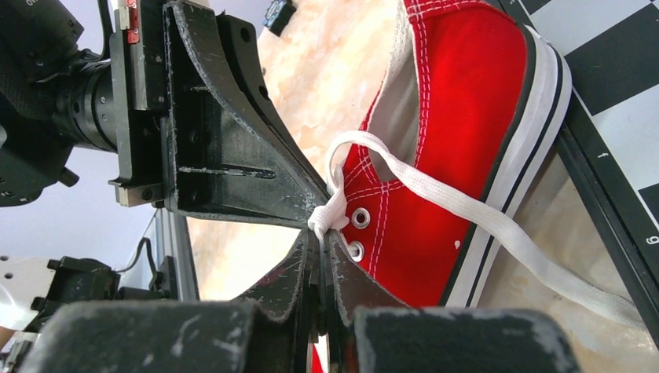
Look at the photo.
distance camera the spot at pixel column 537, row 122 Depth: 0.138 metres.
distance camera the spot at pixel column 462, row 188 Depth: 0.139 metres.
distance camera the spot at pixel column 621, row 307 Depth: 0.126 metres.
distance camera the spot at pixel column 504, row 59 Depth: 0.135 metres.
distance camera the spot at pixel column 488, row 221 Depth: 0.132 metres.
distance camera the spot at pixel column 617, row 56 Depth: 0.138 metres.
